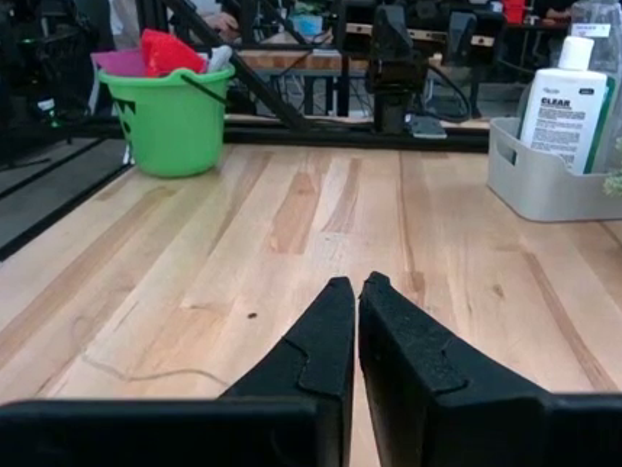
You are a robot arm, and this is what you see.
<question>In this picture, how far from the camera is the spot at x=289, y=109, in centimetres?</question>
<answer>Estimated at 72.8 centimetres.</answer>
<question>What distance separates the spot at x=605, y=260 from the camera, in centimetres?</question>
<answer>Estimated at 43.7 centimetres.</answer>
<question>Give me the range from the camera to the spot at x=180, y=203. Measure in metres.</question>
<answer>0.556 metres.</answer>
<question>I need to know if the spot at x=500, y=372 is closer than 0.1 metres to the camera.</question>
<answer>Yes</answer>
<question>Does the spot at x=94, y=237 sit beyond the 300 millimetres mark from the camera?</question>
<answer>Yes</answer>
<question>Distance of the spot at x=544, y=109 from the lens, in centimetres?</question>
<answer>47.9 centimetres or so.</answer>
